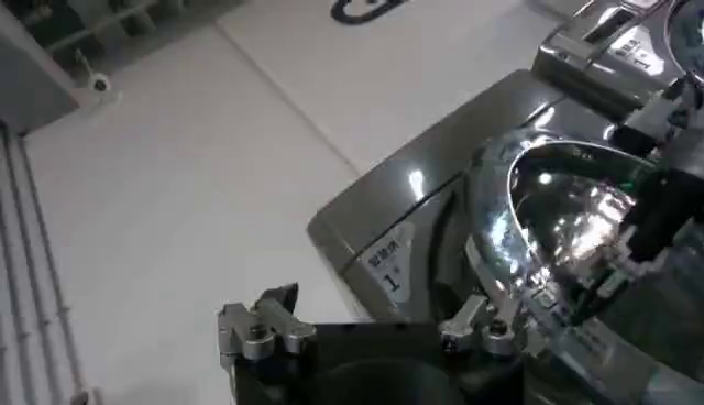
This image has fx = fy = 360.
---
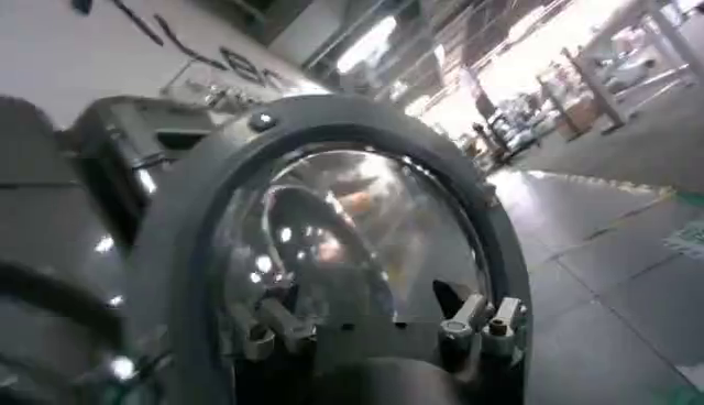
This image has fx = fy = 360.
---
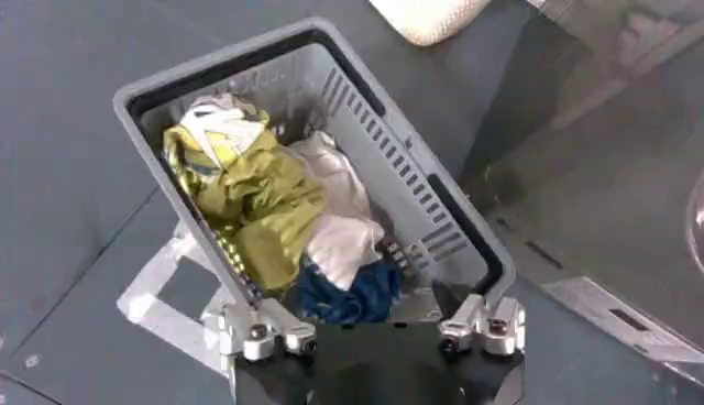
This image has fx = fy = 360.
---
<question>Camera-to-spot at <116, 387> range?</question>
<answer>49 centimetres</answer>
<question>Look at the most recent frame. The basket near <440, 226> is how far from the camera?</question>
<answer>51 centimetres</answer>
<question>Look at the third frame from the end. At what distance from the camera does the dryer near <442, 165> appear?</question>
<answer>76 centimetres</answer>
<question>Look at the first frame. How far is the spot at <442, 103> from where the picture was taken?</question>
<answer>187 centimetres</answer>
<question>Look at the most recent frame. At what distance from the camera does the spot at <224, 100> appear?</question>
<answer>46 centimetres</answer>
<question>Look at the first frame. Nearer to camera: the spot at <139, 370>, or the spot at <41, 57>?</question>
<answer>The spot at <139, 370></answer>
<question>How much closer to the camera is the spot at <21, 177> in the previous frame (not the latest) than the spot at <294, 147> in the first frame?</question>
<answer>148 centimetres</answer>
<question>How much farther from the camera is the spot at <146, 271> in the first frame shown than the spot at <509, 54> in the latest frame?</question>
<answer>65 centimetres</answer>
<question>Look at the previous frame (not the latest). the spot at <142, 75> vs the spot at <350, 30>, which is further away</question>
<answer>The spot at <350, 30></answer>
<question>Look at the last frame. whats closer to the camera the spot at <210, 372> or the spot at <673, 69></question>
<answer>The spot at <673, 69></answer>
